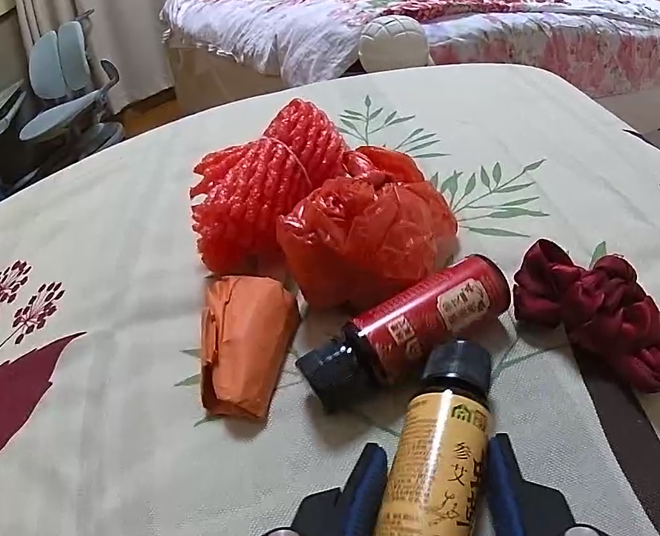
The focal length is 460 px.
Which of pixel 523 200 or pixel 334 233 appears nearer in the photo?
pixel 334 233

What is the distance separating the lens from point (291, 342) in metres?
0.159

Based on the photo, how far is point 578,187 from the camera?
0.208 meters

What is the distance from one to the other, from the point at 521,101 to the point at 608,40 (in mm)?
717

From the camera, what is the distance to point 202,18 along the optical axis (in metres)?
1.144

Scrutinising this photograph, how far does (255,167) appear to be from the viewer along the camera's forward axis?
0.568 feet

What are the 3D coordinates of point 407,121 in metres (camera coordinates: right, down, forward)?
(0.046, -0.096, 0.283)

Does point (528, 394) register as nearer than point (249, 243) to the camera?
Yes

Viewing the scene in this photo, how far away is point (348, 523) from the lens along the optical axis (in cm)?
7.9

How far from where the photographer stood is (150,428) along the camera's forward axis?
0.469 feet

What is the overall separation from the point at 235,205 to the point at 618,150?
0.752 ft

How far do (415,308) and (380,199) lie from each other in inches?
1.56

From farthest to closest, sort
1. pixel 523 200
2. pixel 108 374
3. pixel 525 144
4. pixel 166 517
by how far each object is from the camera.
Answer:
1. pixel 525 144
2. pixel 523 200
3. pixel 108 374
4. pixel 166 517

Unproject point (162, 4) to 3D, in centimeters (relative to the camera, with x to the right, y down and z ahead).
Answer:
(-106.3, -156.3, 223.0)

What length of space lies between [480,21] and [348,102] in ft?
1.536

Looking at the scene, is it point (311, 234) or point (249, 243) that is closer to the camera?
point (311, 234)

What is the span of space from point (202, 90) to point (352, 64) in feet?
4.103

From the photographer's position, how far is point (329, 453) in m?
0.125

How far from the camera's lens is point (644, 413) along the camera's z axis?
113mm

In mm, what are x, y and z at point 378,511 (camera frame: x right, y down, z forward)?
(10, 56, 95)

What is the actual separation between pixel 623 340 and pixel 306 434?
10.3 centimetres

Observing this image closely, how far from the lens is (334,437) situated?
129 millimetres

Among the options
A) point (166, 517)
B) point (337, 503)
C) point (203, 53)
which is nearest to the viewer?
point (337, 503)
